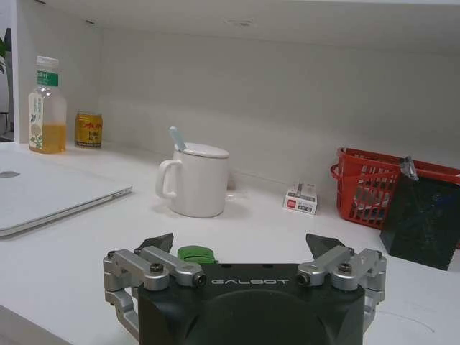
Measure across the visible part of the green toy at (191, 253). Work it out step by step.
Physical size ≈ 3.9 cm
Opposite edges: (177, 250), (215, 258)
Size in pixels = √((215 - 177)² + (258 - 250)²) = 39 px
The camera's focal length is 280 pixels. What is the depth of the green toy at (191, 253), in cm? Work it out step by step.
Distance = focal length × physical size / size in pixels = 280 × 3.9 / 39 = 28.0 cm
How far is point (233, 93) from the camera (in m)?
0.70
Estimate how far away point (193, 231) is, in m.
0.37
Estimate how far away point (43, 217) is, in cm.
31.2
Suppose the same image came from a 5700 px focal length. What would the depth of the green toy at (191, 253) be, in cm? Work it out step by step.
Distance = focal length × physical size / size in pixels = 5700 × 3.9 / 39 = 570.0 cm
